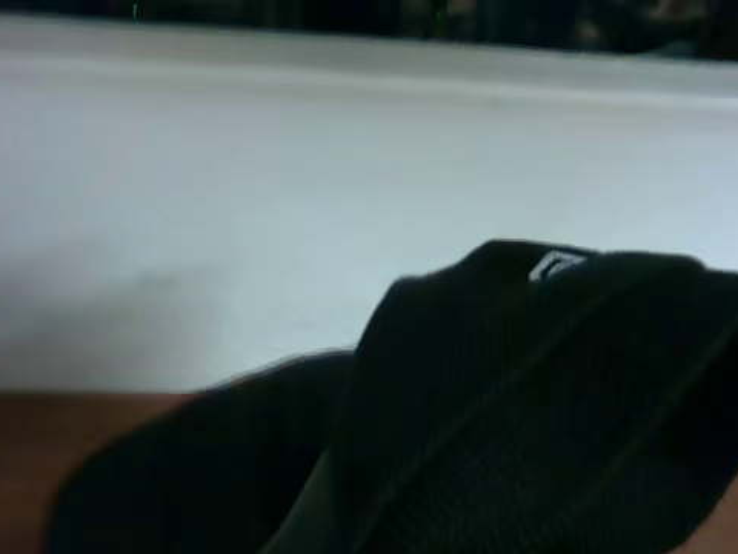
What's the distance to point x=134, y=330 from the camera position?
Depth: 52.8 centimeters.
